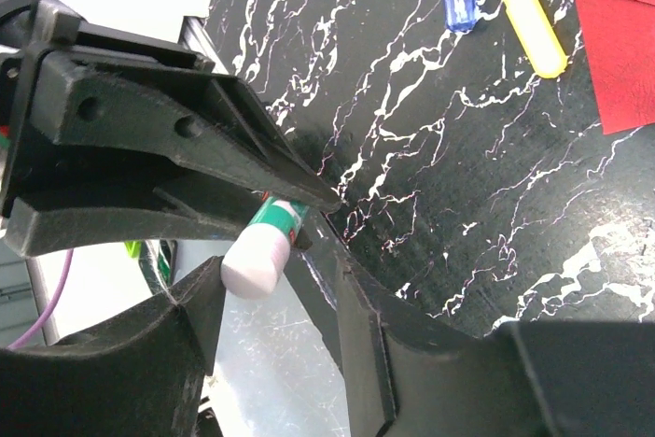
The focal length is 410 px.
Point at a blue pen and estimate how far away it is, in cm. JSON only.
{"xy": [458, 7], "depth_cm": 30.1}
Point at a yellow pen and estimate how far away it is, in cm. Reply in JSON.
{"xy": [534, 31], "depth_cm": 26.4}
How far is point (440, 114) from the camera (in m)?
0.343
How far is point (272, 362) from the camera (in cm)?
62.8
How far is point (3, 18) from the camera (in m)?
0.146
